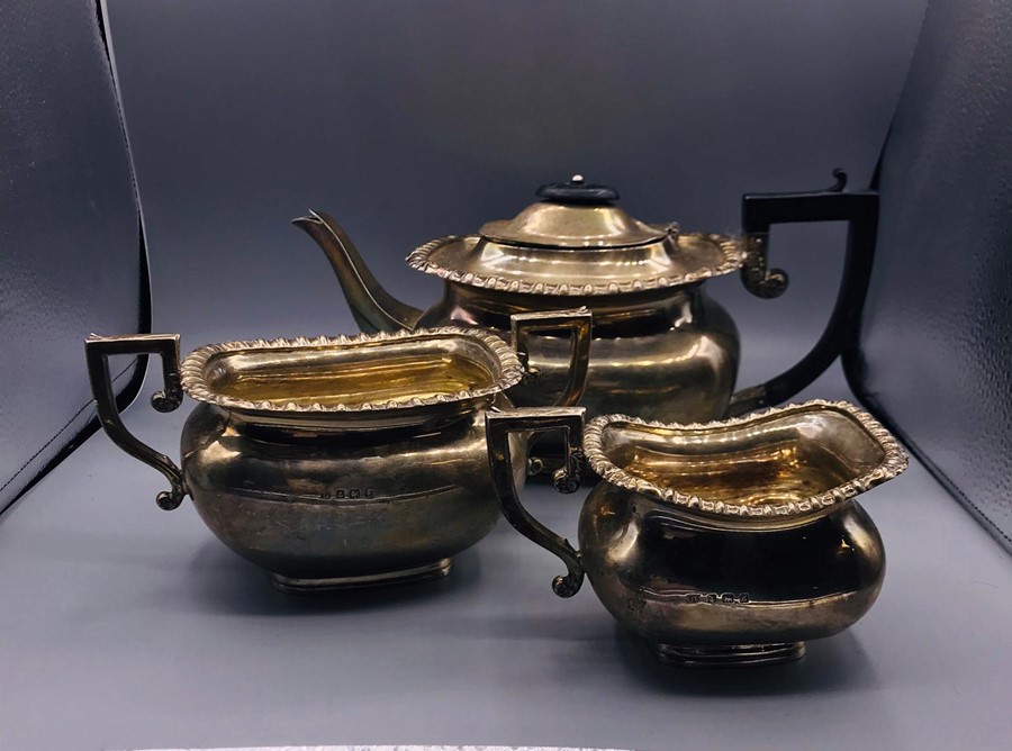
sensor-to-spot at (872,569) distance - 63 cm
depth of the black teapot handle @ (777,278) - 83 cm
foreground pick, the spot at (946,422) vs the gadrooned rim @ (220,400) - the gadrooned rim @ (220,400)
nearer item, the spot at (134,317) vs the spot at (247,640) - the spot at (247,640)
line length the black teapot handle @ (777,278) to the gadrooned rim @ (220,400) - 29 cm
